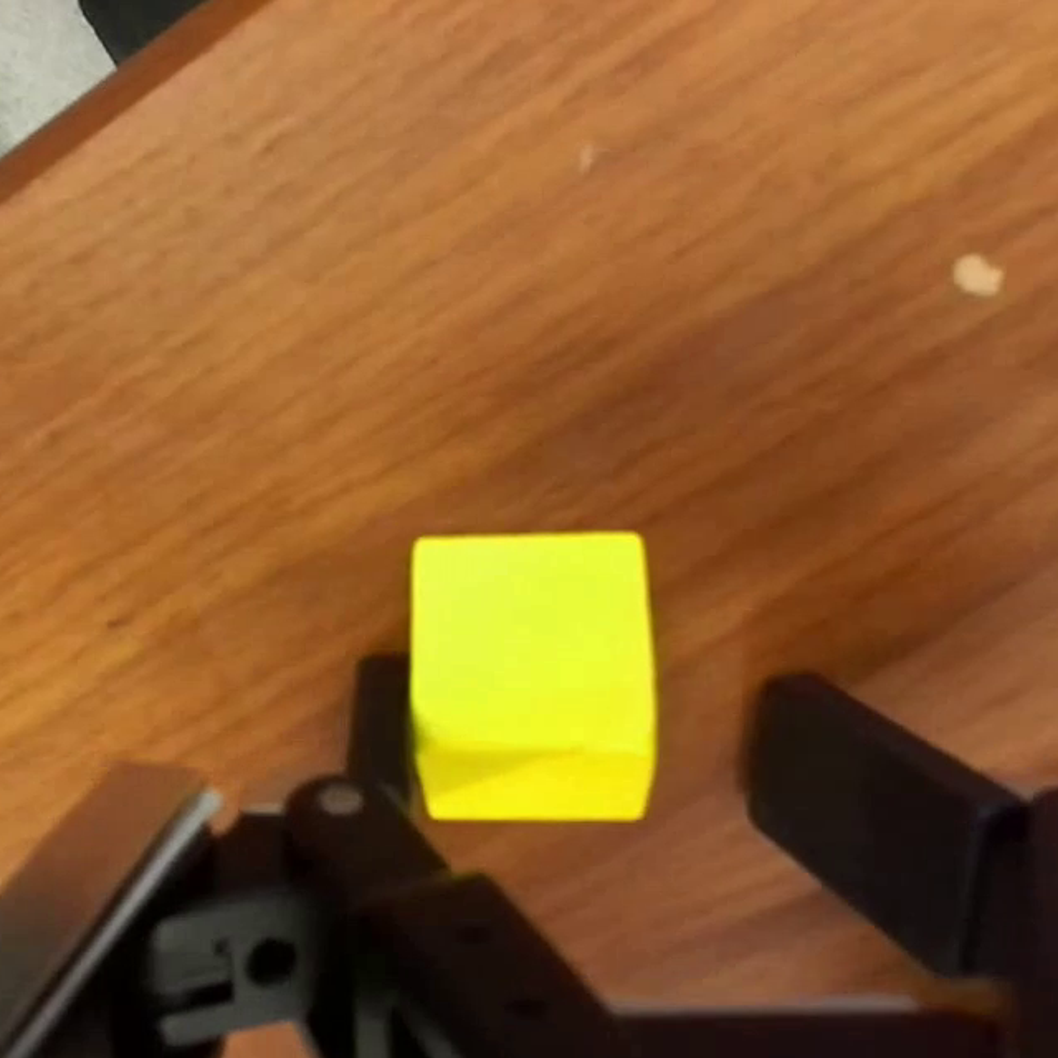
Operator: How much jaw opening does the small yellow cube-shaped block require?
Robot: 2.9 cm.
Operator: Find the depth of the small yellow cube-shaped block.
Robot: 14.7 cm.
